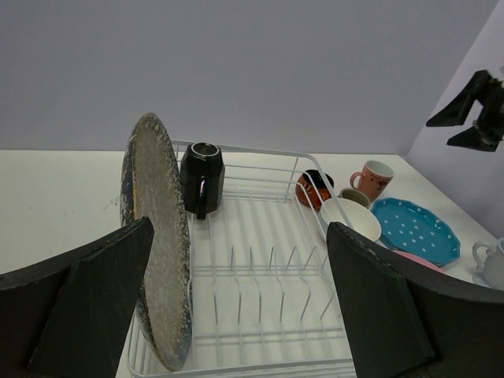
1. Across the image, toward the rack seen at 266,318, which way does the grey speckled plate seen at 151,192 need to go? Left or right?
right
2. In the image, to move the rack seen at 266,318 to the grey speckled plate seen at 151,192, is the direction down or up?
up
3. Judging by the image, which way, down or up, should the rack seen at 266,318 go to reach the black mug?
up
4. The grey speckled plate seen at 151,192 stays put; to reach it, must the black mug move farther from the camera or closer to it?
closer
